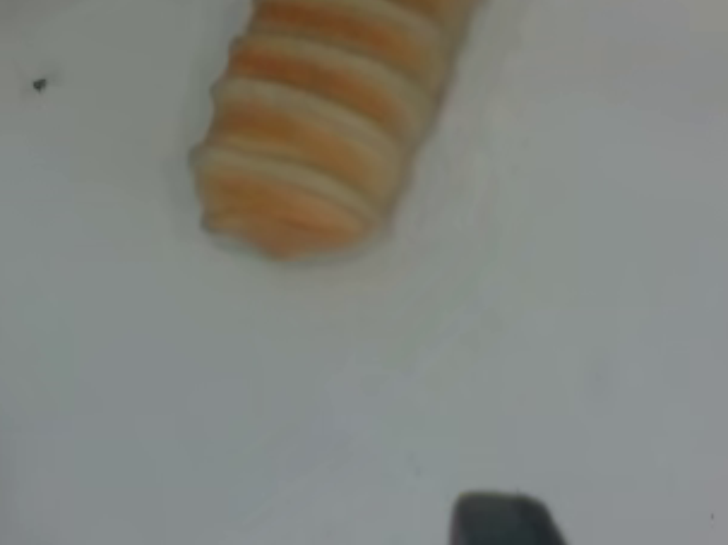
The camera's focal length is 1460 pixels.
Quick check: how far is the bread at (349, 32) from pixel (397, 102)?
Around 0.025 m, point to point.

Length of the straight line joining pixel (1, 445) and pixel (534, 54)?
Just about 0.206 m.

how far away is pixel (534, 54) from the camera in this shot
0.467 m from the camera.

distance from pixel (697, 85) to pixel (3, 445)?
Approximately 0.240 m.

